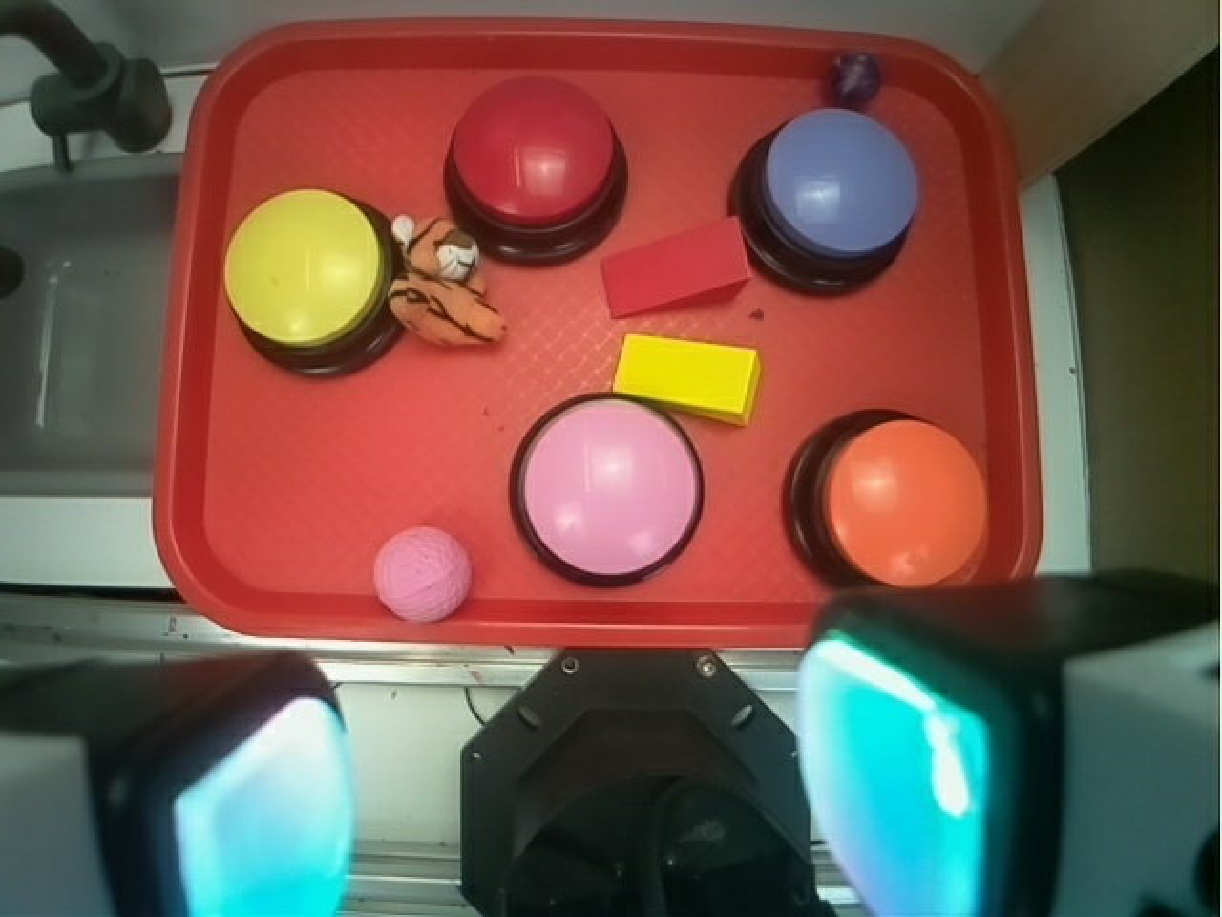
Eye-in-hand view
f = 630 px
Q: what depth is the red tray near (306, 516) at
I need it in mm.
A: It's about 296 mm away.
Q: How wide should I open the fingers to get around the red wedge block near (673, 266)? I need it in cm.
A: Somewhere near 3.3 cm.
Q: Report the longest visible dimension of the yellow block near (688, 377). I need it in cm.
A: Somewhere around 6.3 cm.
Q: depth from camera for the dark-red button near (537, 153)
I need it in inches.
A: It's about 10.8 in away.
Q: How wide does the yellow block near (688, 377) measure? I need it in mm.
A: About 32 mm, judging by the image.
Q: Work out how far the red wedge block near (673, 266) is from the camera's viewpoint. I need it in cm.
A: It's about 28.9 cm away.
